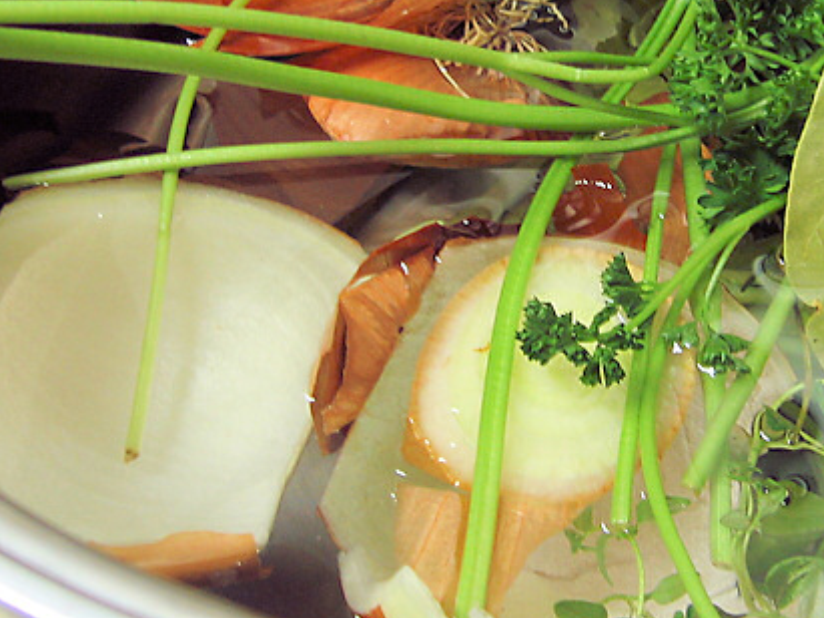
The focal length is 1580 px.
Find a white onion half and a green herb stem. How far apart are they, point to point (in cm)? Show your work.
White onion half: pixel (85, 354), depth ≈ 27.6 cm
Green herb stem: pixel (351, 151), depth ≈ 27.6 cm
Difference in the image plane ≈ 5.8 cm
Depth difference = 27.6 - 27.6 = 0.0 cm
Distance = √(difference in the image plane² + depth difference²) = √(5.8² + 0.0²) = 5.8 cm
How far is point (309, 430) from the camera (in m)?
0.27
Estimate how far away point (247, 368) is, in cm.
28.0
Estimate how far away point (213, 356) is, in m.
0.28
